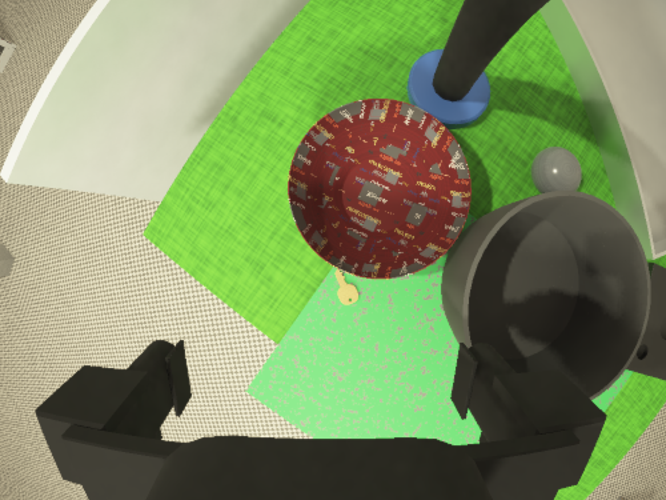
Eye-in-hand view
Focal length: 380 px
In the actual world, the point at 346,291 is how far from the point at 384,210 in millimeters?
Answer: roughly 94 mm
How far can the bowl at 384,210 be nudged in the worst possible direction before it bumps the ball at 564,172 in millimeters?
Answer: roughly 91 mm
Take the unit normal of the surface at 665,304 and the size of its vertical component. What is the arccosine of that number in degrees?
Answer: roughly 1 deg
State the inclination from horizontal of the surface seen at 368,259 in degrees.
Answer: roughly 57 deg
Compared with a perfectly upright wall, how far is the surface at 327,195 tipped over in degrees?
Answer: roughly 42 deg
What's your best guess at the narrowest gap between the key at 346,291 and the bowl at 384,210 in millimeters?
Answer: roughly 38 mm
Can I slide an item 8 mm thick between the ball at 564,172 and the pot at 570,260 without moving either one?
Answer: yes
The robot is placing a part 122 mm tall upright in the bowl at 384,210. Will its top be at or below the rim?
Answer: no
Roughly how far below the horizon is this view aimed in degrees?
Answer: roughly 84 deg
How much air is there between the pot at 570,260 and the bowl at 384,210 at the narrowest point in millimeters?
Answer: roughly 9 mm
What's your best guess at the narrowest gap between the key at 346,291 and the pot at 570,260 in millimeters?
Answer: roughly 88 mm
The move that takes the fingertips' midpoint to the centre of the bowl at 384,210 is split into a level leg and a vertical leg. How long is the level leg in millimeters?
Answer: roughly 95 mm
